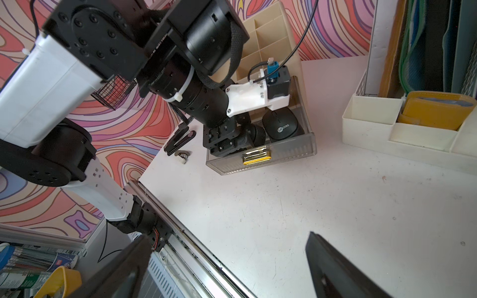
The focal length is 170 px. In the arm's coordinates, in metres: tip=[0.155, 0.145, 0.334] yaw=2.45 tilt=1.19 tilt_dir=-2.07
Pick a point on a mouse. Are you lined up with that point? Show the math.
Mouse: at (282, 126)
Going straight down, the gripper lands at: (303, 279)
Gap right in the picture ≈ 0.038 m (as if seen from straight overhead; perspective puts the point's pixel left of the landing spot)
Gap up in the picture ≈ 0.199 m
Picture right, in the arm's axes = (cos(yaw), sin(yaw)) = (cos(2.45), sin(2.45)) = (-0.770, 0.638)
Picture up, in the arm's axes = (-sin(yaw), cos(yaw)) = (-0.638, -0.770)
Move = gap right * picture right + gap up * picture up = 0.038 * (-0.770, 0.638) + 0.199 * (-0.638, -0.770) = (-0.156, -0.129) m
Target = tip + move = (0.155, 0.145) + (-0.156, -0.129) = (-0.001, 0.016) m
Length of the move = sqrt((-0.156)^2 + (-0.129)^2) = 0.202 m
Lined up (within 0.02 m)? 0.202 >= 0.02, so no
